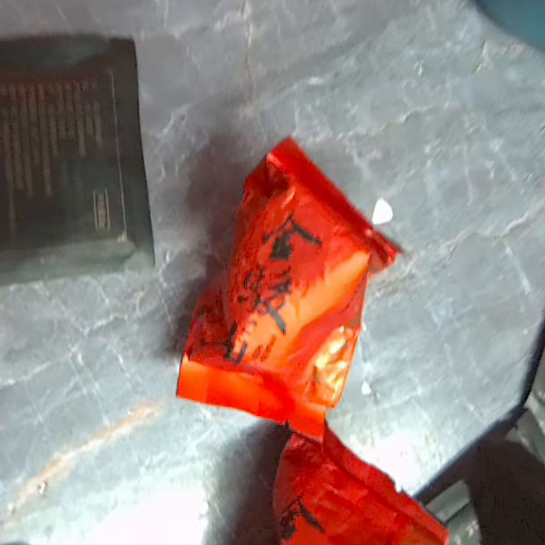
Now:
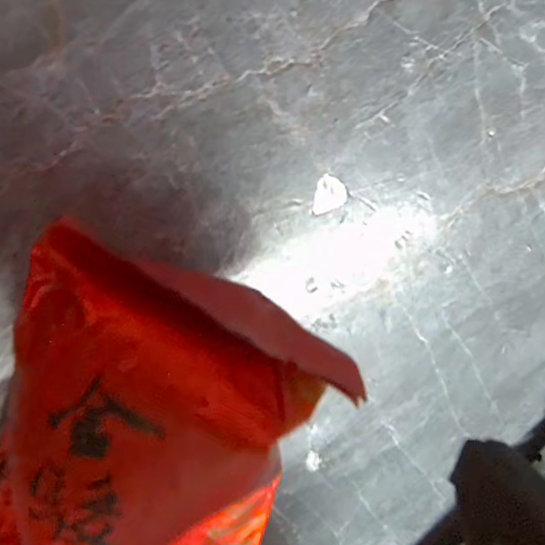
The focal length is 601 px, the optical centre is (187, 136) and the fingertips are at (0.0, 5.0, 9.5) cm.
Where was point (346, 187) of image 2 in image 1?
[392, 210]
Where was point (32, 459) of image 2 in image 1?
[246, 265]
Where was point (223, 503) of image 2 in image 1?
[340, 310]
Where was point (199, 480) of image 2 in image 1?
[335, 274]
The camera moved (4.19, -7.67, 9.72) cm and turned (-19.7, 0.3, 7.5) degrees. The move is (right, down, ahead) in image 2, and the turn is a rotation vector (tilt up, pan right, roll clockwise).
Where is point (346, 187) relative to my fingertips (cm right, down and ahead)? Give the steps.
Same point in image 1: (392, 210)
Lens distortion: small
Without the rotation = (392, 210) rotated by (19.7, -0.3, -7.5) degrees = (388, -27)
Shift in y = -27 − 187 = -214 px
Pixels from centre = -27 − 136 = -163 px
Depth = (focal length × move down − pixels from centre × move ahead) ÷ shift = (601 × (-7.67) − (-163) × 9.72) ÷ (-214) = (-4609.67 − (-1584.36)) ÷ (-214) = -3025.31 ÷ (-214) = 14.1 cm
Right of the camera = (x − centre x) × depth ÷ focal length = (346 − 187) × 14.1 ÷ 601 = 3.7 cm
Down from the camera = (y − centre y) × depth ÷ focal length = (187 − 136) × 14.1 ÷ 601 = 1.2 cm
From the fingertips = (right, down, depth) − fingertips = (3.7, 1.2, 14.1) − (0.0, 5.0, 9.5) = (3.7, -3.8, 4.6) cm
Between the fingers? no
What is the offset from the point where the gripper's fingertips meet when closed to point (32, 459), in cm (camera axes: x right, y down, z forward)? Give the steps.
Same point in image 1: (246, 265)
Lens distortion: small
Without the rotation = (246, 265) rotated by (19.7, -0.3, -7.5) degrees = (245, 48)
Shift in y = 48 − 459 = -411 px
Pixels from centre = 48 − 136 = -88 px
Depth = (focal length × move down − pixels from centre × move ahead) ÷ shift = (601 × (-7.67) − (-88) × 9.72) ÷ (-411) = (-4609.67 − (-855.36)) ÷ (-411) = -3754.31 ÷ (-411) = 9.1 cm
Right of the camera ≈ -2.4 cm
Down from the camera ≈ 4.6 cm
From the fingertips = (right, down, depth) − fingertips = (-2.4, 4.6, 9.1) − (0.0, 5.0, 9.5) = (-2.4, -0.4, -0.4) cm
Between the fingers? maybe
